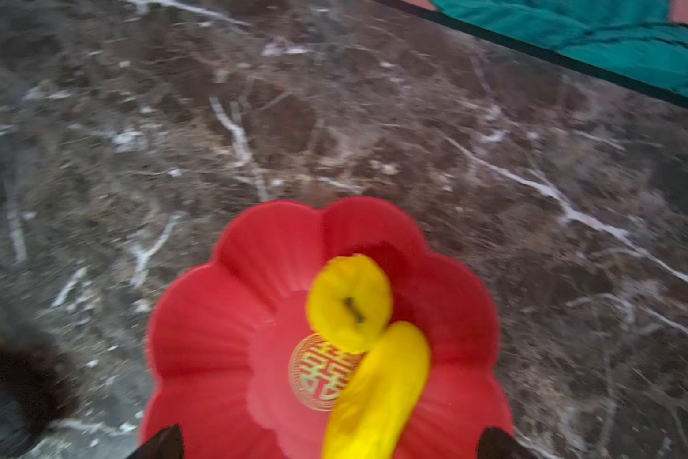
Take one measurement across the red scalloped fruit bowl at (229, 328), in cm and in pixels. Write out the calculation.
Real size ≈ 23.5 cm
Edges: (151, 363), (493, 363)
Size in the image = 493 - 151 = 342 px
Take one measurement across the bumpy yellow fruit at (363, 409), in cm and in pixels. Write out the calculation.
Real size ≈ 4.6 cm
Edges: (338, 398), (403, 427)
Size in the image = √((403 - 338)² + (427 - 398)²) = 71 px
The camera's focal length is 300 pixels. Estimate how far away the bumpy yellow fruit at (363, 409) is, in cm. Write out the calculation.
Distance from the camera = focal length · real size / size in the image = 300 · 4.6 / 71 = 19.4 cm
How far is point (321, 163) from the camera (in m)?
0.290
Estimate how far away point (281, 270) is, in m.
0.256
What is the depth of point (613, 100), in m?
0.297
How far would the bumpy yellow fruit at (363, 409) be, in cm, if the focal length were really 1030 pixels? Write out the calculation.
Distance from the camera = focal length · real size / size in the image = 1030 · 4.6 / 71 = 66.7 cm
